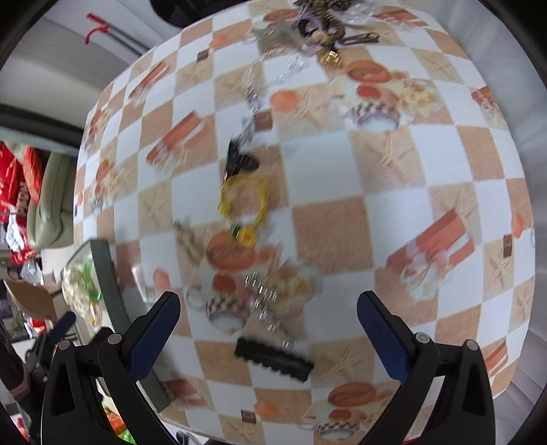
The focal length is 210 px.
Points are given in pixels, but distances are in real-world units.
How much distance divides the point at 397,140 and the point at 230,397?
0.343m

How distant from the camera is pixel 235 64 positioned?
0.205m

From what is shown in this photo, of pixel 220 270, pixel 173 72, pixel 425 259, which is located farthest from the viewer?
pixel 173 72

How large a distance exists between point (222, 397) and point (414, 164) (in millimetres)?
342

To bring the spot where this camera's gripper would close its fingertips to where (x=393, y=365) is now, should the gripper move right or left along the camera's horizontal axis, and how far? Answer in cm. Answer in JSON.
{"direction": "right", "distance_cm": 4.9}

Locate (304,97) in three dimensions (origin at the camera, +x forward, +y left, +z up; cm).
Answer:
(18.2, -3.7, 14.0)

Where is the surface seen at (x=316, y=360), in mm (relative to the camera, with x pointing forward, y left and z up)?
(178, -48, -126)

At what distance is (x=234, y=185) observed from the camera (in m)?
0.202

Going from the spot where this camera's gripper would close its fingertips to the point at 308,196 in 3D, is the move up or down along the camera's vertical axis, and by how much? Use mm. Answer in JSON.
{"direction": "up", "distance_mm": 69}

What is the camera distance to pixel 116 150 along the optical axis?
0.880 feet

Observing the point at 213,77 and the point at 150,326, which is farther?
the point at 213,77

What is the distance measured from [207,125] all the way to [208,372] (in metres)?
0.296

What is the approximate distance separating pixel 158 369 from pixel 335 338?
0.264m

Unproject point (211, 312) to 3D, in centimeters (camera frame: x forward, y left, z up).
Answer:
(20.9, 6.0, -8.4)

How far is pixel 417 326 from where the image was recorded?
15.0cm

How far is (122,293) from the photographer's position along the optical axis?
25.7 centimetres

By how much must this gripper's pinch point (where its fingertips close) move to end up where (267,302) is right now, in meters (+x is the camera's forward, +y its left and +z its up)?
(0.063, 0.002, -0.029)

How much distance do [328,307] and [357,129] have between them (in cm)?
16.7

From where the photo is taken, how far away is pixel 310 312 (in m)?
0.181

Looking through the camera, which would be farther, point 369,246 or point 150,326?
point 369,246

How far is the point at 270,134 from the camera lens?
19.2cm

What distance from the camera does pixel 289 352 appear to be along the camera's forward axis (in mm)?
185

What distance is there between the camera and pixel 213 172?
210mm

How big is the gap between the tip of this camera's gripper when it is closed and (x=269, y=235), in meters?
0.072

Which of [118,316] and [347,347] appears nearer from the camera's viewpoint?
[347,347]

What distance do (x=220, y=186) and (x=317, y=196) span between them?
9.7 centimetres

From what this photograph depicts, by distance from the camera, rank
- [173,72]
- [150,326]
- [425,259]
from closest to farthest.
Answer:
[150,326] < [425,259] < [173,72]
